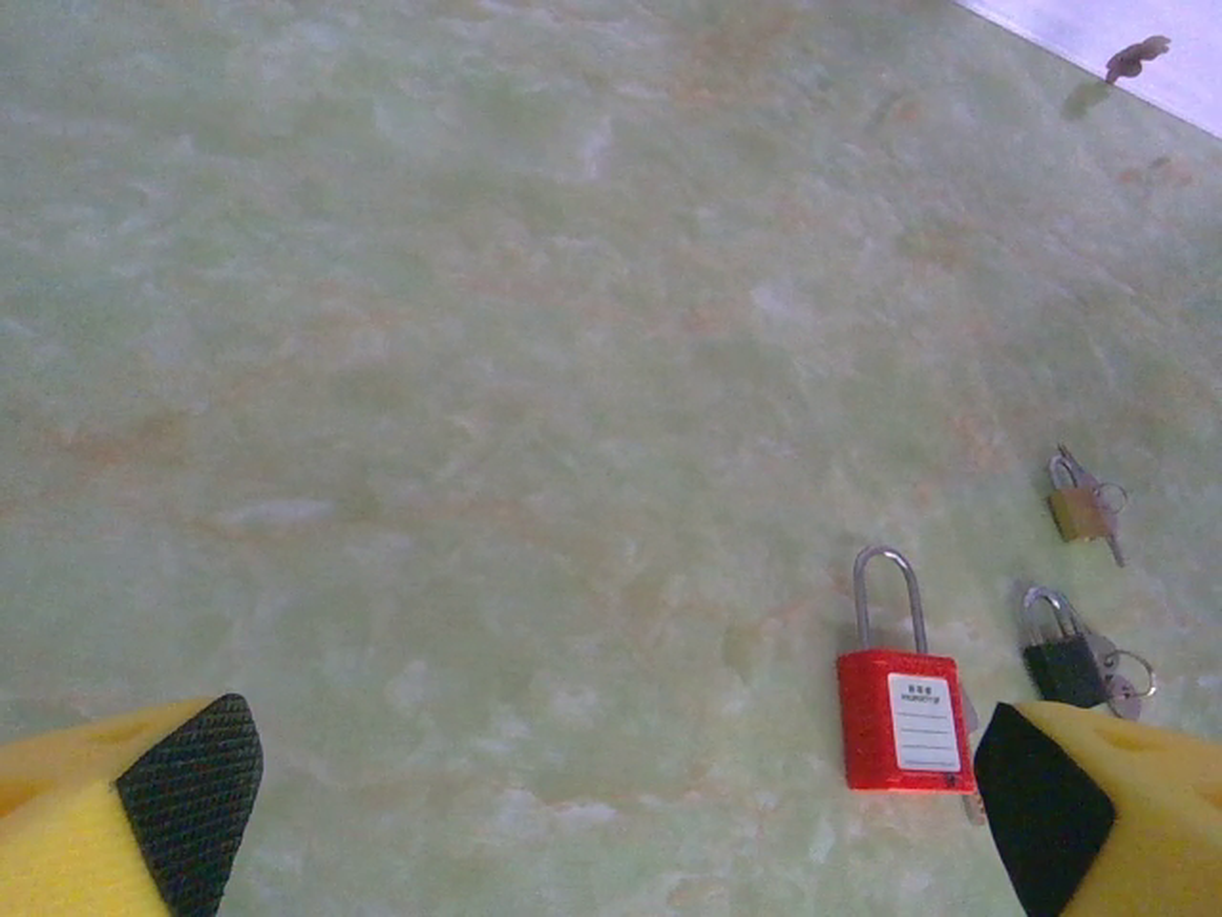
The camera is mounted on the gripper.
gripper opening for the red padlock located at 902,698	4.2 cm
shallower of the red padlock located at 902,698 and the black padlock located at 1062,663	The red padlock
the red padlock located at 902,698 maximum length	9.2 cm
